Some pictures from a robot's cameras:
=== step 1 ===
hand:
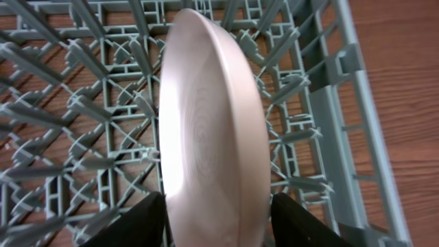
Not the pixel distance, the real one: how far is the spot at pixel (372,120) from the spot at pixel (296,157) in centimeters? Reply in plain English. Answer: Measured point to point, the spot at pixel (372,120) and the spot at pixel (296,157) are 9.9 cm apart.
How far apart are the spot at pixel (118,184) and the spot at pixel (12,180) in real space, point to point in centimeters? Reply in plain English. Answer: As the crow flies, the spot at pixel (118,184) to the spot at pixel (12,180) is 10.3 cm.
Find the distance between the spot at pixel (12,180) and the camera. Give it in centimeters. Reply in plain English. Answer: The spot at pixel (12,180) sits 22.8 cm from the camera.
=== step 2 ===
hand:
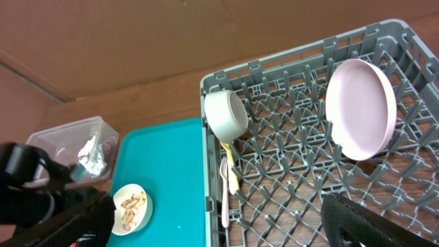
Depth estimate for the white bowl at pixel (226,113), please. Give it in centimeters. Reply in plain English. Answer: In this image, the depth of the white bowl at pixel (226,113) is roughly 43.3 cm.
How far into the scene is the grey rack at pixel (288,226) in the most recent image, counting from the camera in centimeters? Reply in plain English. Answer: The grey rack at pixel (288,226) in the most recent image has a depth from the camera of 44.5 cm.
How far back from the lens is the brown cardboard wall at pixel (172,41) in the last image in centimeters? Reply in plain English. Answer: The range from the camera to the brown cardboard wall at pixel (172,41) in the last image is 70.0 cm.
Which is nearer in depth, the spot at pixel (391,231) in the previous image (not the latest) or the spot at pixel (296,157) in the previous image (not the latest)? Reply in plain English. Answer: Of the spot at pixel (391,231) in the previous image (not the latest) and the spot at pixel (296,157) in the previous image (not the latest), the lower depth value goes to the spot at pixel (391,231) in the previous image (not the latest).
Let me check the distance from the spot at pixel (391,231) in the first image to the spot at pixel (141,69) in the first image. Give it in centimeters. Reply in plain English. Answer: Straight-line distance, the spot at pixel (391,231) in the first image to the spot at pixel (141,69) in the first image: 29.0 cm.
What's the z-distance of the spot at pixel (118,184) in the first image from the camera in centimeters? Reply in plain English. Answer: By my estimate, the spot at pixel (118,184) in the first image is 25.2 cm from the camera.
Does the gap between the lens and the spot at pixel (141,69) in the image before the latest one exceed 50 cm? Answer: no
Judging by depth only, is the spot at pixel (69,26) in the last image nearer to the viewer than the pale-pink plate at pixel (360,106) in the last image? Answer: no
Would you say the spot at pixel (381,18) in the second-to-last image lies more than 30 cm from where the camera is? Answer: yes
